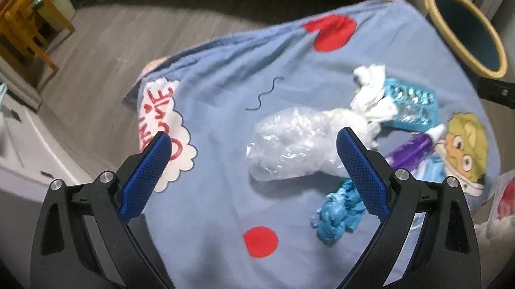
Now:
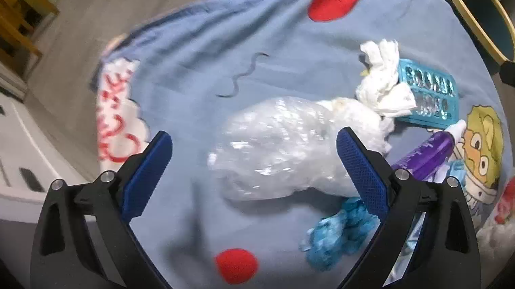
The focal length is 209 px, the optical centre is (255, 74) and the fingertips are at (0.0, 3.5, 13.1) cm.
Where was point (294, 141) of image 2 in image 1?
[306, 135]
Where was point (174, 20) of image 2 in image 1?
[208, 49]
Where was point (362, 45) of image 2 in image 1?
[355, 69]
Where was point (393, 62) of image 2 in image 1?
[379, 82]
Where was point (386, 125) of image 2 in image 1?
[373, 127]
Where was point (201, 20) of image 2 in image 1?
[231, 51]
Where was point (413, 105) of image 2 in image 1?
[395, 113]
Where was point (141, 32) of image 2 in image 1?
[179, 58]
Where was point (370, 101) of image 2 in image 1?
[360, 110]
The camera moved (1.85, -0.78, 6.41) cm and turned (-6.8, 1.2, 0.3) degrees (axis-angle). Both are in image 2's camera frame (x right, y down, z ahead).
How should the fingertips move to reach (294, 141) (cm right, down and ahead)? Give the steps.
Match in image 1: (306, 135)
Lens distortion: small
Without the rotation = (306, 135) rotated by (6.8, -1.2, -0.3) degrees = (300, 108)
Shift in y = 108 - 141 = -33 px
Pixels from centre = 108 - 74 = 34 px
Depth = (focal length * move down - pixels from centre * move ahead) / shift = (209 * (-0.78) - 34 * 6.41) / (-33) = (-163.02 - 217.94) / (-33) = -380.96 / (-33) = 11.5 cm
Right of the camera: about 2.3 cm
Down from the camera: about 3.9 cm
From the fingertips = (right, down, depth) - fingertips = (2.3, 3.9, 11.5) - (0.0, 3.5, 13.1) = (2.3, 0.4, -1.6) cm
Between the fingers? maybe
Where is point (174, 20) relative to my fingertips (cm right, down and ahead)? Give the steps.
Match in image 1: (208, 49)
Lens distortion: too large to triangulate
Estimated depth: about 21.6 cm
Right of the camera: about -8.9 cm
Down from the camera: about -6.0 cm
From the fingertips = (right, down, depth) - fingertips = (-8.9, -6.0, 21.6) - (0.0, 3.5, 13.1) = (-8.9, -9.5, 8.5) cm
Between the fingers? no
